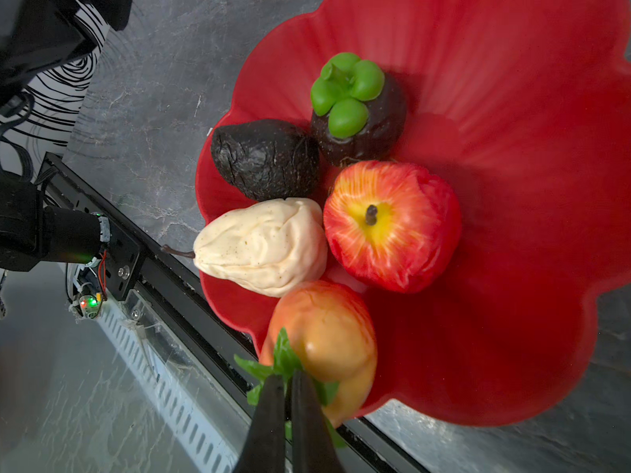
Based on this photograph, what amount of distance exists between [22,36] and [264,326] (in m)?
0.177

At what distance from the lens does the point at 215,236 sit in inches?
6.13

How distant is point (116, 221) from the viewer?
0.328 m

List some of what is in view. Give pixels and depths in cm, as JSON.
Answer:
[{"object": "apple", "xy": [391, 226], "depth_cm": 12.5}, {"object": "bowl", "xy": [530, 163], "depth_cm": 15.4}]

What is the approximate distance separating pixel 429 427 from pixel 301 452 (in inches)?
5.56

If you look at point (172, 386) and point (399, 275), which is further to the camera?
point (172, 386)

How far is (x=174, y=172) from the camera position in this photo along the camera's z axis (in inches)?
11.78

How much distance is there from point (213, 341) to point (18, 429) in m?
0.435

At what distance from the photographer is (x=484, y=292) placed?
5.84 inches

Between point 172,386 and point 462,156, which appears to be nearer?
point 462,156

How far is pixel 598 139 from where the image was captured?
13.0cm

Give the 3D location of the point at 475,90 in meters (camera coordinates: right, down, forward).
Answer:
(0.095, -0.083, 0.172)

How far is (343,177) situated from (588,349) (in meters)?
0.112

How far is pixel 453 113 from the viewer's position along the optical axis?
0.183 meters

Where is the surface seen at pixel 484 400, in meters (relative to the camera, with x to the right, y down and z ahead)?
(0.070, 0.064, 0.120)

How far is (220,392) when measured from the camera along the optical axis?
22.6cm

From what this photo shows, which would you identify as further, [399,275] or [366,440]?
[366,440]

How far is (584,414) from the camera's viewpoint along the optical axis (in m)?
0.144
